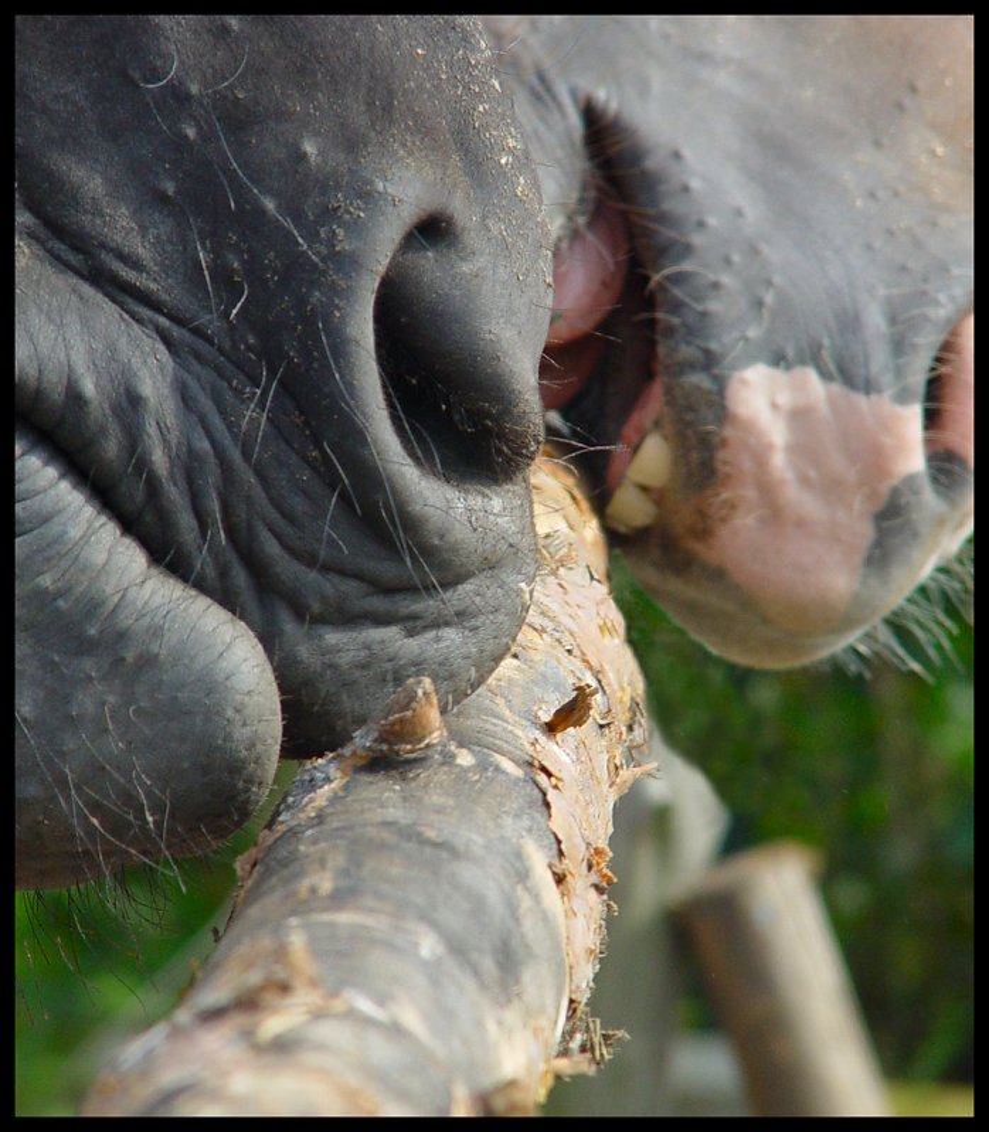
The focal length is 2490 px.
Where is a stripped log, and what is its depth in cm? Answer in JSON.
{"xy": [424, 890], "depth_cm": 71.9}
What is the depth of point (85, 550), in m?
0.789
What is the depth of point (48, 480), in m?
0.793
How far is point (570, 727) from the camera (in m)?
0.884
